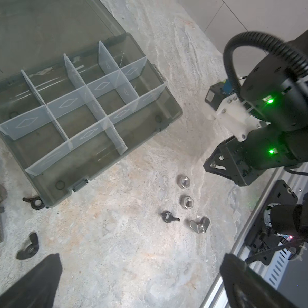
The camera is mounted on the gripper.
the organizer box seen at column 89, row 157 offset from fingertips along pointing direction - 9.4 inches
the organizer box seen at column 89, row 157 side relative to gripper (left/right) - Left
